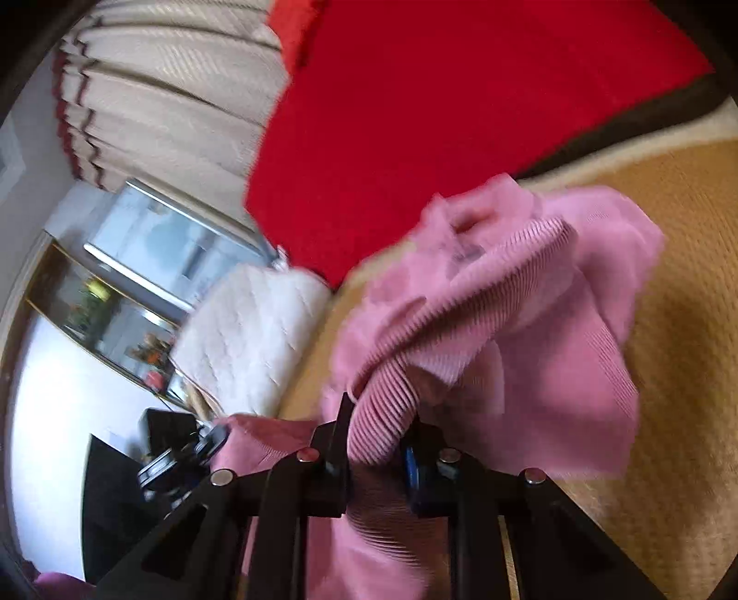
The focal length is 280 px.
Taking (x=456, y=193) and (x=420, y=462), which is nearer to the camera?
(x=420, y=462)

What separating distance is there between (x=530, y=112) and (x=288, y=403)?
744 mm

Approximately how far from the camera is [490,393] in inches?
5.44

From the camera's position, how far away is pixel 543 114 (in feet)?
0.736

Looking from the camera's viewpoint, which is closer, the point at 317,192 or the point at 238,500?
the point at 238,500

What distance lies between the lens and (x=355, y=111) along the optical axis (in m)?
0.430

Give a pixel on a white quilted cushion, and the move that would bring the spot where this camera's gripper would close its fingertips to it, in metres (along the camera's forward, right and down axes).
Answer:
(249, 333), offset (0.689, -0.384, -0.010)

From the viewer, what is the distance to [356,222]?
593mm

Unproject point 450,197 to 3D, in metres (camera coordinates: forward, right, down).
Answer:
(0.404, 0.122, -0.199)

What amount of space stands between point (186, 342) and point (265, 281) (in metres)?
0.398

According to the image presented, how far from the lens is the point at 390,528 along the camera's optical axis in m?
0.082

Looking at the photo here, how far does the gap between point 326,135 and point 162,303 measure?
52.94 inches

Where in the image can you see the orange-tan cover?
[682,415]

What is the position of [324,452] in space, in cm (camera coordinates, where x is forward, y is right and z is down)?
(8.6, -1.6, 4.2)

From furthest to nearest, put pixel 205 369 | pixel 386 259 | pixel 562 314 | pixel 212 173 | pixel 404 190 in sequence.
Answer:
pixel 212 173
pixel 205 369
pixel 386 259
pixel 404 190
pixel 562 314

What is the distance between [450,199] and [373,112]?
0.723 ft

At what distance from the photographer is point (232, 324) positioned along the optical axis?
877 mm

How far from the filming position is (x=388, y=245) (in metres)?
0.560

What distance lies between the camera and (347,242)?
0.649 m
